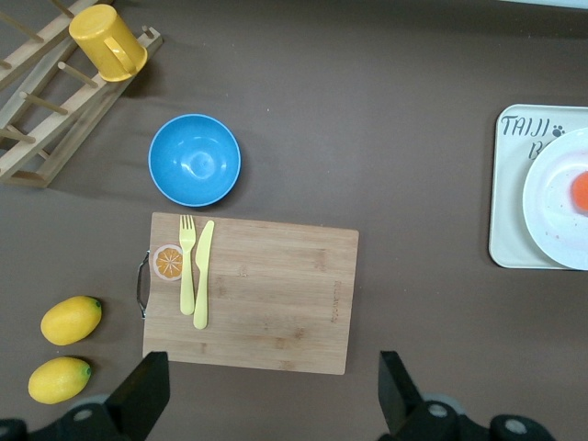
Tell me how wide the orange seen at [168, 254] is. In centimeters, please. Reply in plain English.
My estimate is 4.5 cm.

Depth estimate for the orange seen at [168, 254], please. In centimeters, please. Reply in plain English.
Around 56.2 cm.

